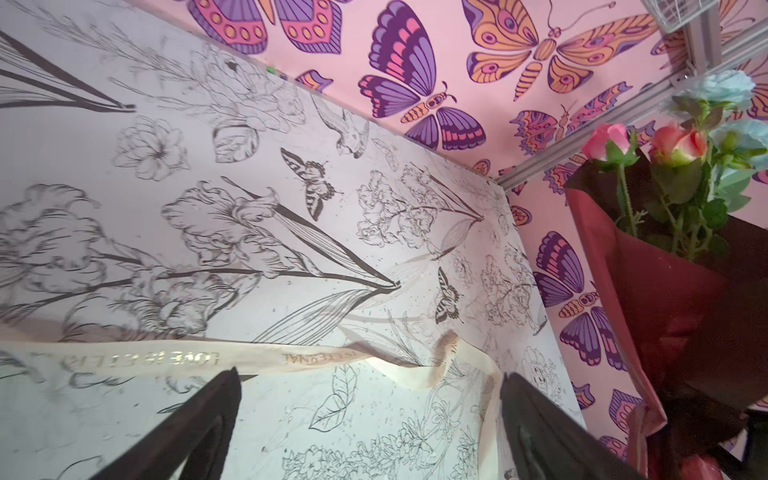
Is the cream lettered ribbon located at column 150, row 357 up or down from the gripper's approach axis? Move down.
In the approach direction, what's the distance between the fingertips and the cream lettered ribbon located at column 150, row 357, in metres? 0.08 metres from the fingertips.
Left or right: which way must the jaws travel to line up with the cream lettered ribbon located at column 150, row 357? The cream lettered ribbon located at column 150, row 357? left.
